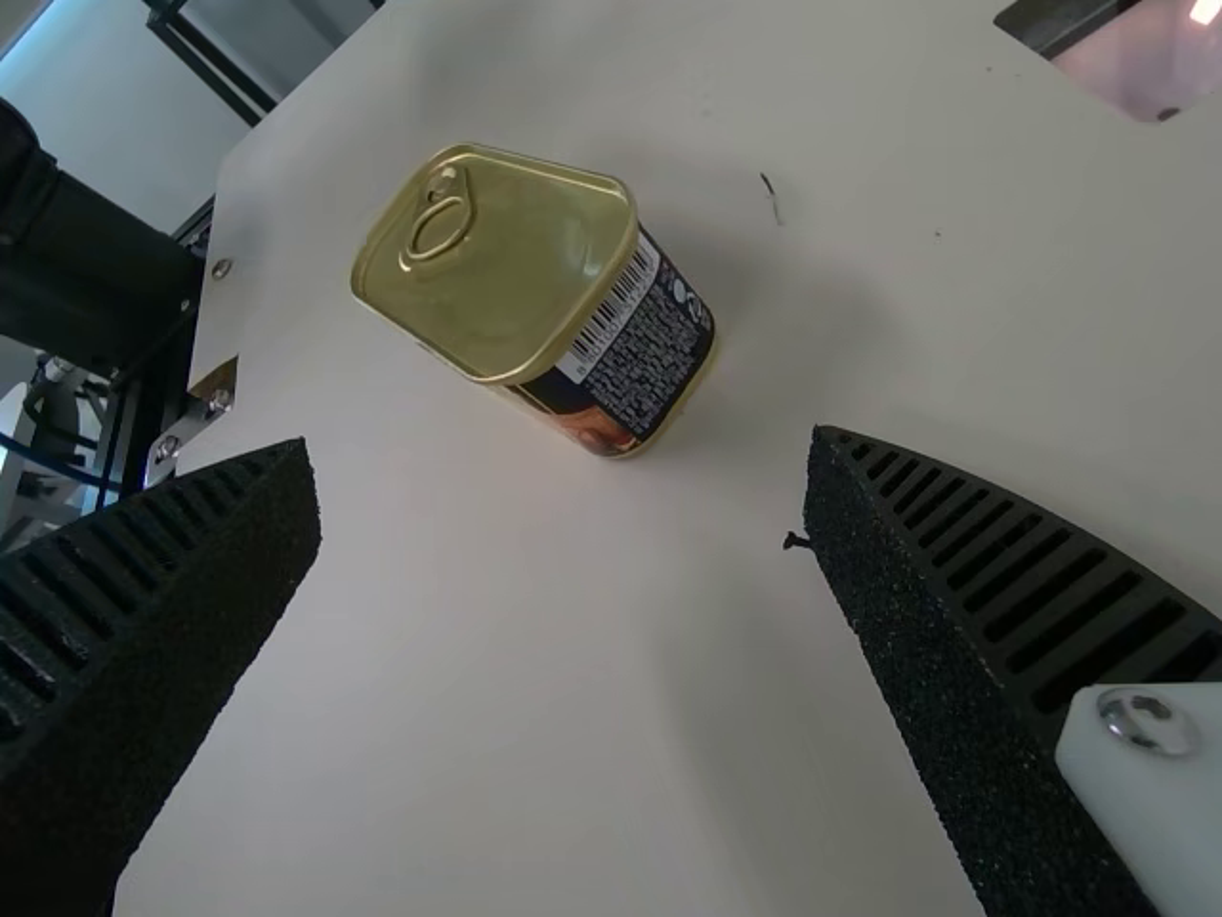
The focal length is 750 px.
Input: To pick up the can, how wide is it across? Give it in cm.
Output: 5.6 centimetres.
